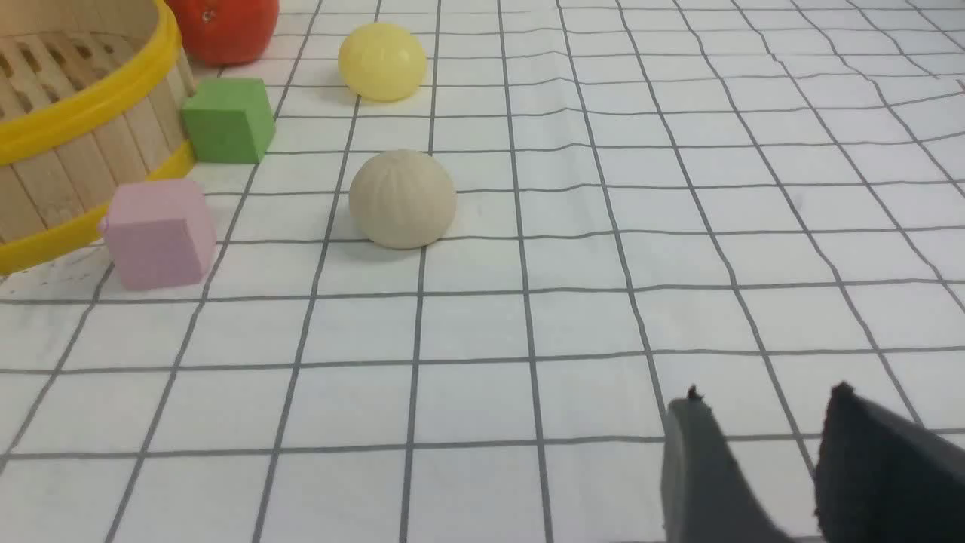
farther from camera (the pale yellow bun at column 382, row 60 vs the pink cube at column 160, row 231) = the pale yellow bun
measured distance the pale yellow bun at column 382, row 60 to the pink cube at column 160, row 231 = 0.185 m
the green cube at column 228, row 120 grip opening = 0.050 m
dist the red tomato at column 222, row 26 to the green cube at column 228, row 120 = 0.109 m
